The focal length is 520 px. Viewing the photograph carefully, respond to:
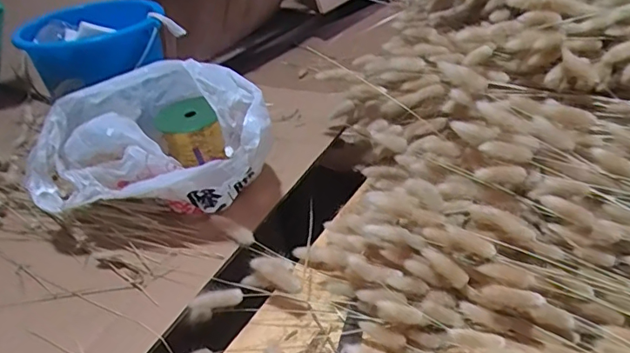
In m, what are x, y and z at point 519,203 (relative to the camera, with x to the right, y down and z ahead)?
(0.203, 0.026, 0.519)

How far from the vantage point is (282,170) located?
0.738 meters

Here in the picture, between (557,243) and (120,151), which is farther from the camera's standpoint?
(120,151)

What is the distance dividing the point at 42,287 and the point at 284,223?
37.2cm

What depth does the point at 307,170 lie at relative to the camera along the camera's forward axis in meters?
0.742

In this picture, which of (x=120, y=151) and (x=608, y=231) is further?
(x=120, y=151)

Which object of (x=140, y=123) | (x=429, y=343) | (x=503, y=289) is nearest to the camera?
(x=503, y=289)

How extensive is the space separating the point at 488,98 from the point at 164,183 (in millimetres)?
382

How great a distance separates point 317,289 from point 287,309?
41mm

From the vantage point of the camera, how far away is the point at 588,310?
446mm

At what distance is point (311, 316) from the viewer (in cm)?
54.6

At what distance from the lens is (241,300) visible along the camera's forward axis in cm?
52.4

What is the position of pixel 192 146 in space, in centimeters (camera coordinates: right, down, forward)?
(-16.0, -3.9, 68.1)

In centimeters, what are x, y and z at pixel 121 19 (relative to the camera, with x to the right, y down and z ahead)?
(-29.0, -23.5, 78.0)

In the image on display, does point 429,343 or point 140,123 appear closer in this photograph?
point 429,343

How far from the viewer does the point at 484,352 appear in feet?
1.367

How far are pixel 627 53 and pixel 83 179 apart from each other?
59.6 cm

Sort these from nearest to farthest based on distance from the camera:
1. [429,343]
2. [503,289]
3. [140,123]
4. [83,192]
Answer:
[503,289]
[429,343]
[83,192]
[140,123]

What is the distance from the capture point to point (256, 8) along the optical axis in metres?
1.298

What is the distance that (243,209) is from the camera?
2.137ft

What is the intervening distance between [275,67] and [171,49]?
0.330 meters

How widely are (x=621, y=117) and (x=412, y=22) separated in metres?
0.305

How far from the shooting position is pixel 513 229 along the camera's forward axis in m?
0.473
